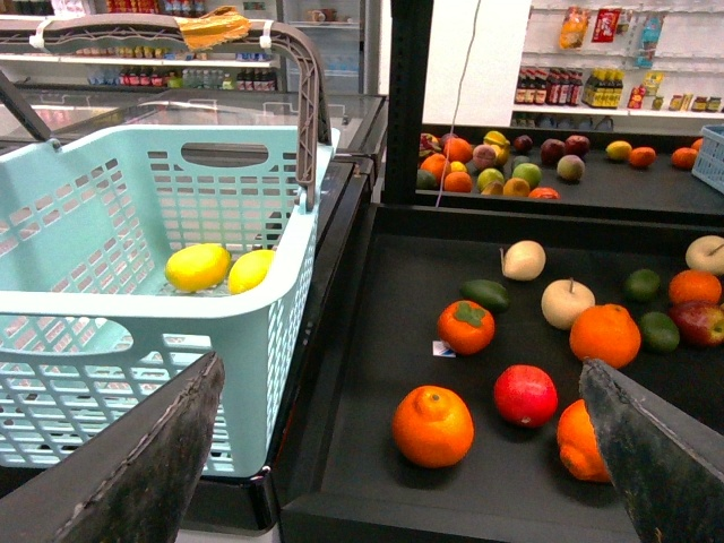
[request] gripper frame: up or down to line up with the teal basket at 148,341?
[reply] down
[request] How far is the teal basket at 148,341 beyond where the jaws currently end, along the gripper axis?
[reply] around 0.114 metres
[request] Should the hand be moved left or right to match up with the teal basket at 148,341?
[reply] left
